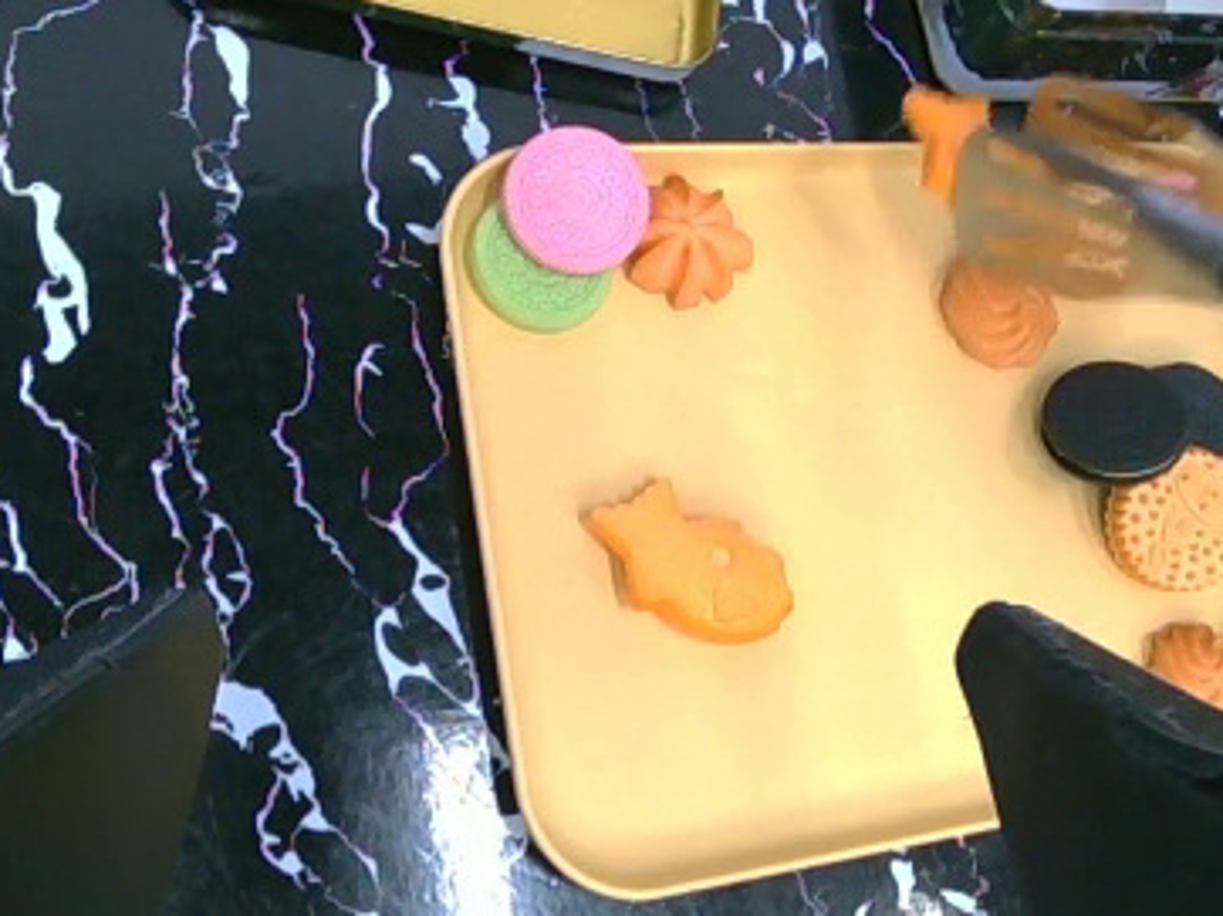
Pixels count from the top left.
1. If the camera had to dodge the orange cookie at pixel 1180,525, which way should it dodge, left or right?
left
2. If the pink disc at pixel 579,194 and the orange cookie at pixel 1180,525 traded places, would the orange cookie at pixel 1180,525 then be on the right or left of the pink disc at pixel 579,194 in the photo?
left
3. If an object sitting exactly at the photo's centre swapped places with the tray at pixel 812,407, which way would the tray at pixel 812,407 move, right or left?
left
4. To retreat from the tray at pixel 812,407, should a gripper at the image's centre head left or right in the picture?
left
